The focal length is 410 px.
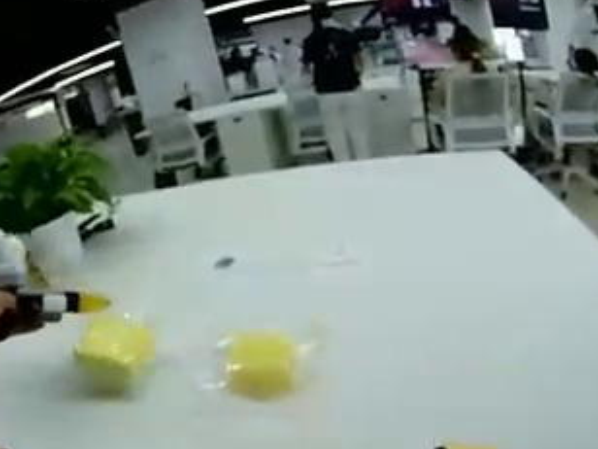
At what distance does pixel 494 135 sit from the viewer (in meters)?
2.507

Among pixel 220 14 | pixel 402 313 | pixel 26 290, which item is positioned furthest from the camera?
pixel 220 14

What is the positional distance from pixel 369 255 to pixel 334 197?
0.316 m

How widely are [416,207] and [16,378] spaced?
80.9 cm

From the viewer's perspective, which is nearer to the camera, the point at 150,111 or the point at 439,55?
the point at 439,55

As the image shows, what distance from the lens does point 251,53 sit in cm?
583.6

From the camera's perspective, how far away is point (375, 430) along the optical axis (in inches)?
14.10

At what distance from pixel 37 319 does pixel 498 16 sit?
12.429 feet

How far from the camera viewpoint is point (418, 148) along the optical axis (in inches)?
135.77

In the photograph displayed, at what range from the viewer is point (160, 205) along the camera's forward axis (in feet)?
3.905

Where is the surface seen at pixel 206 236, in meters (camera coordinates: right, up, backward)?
(-0.202, -0.024, -0.888)

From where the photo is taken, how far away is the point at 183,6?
5.360 meters

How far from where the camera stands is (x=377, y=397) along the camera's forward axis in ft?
1.303

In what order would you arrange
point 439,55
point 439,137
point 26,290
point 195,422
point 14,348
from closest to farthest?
point 195,422
point 26,290
point 14,348
point 439,137
point 439,55

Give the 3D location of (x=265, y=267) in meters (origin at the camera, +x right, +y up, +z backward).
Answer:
(-0.058, -0.074, -0.706)

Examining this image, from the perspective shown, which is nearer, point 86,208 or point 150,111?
point 86,208

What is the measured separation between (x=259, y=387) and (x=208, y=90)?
5902 millimetres

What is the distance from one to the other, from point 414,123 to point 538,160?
109.1 cm

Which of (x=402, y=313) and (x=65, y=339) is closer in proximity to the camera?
(x=402, y=313)

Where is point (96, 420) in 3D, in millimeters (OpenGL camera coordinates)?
(-237, -234, -406)

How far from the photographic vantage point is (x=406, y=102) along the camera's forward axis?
317.5 centimetres

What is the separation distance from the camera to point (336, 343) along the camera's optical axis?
491 millimetres

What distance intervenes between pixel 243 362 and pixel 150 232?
2.124 ft
